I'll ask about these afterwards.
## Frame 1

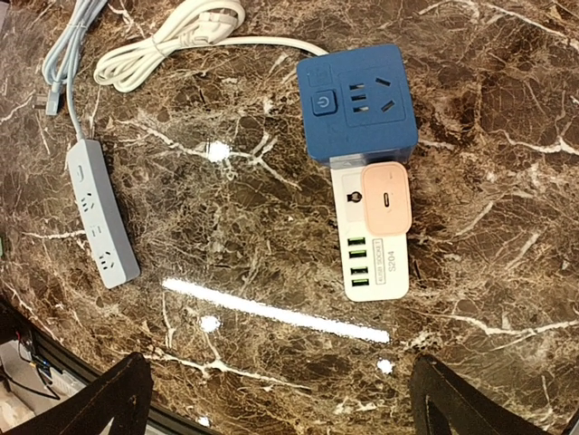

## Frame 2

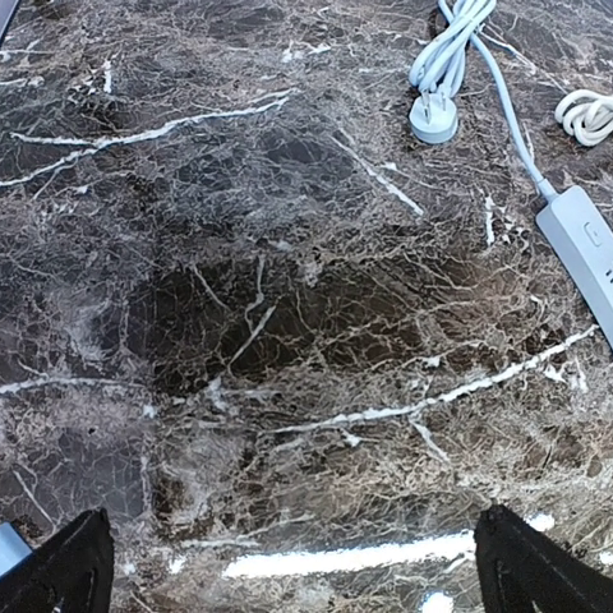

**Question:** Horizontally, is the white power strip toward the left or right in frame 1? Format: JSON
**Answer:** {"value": "left"}

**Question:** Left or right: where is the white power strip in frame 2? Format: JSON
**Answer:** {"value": "right"}

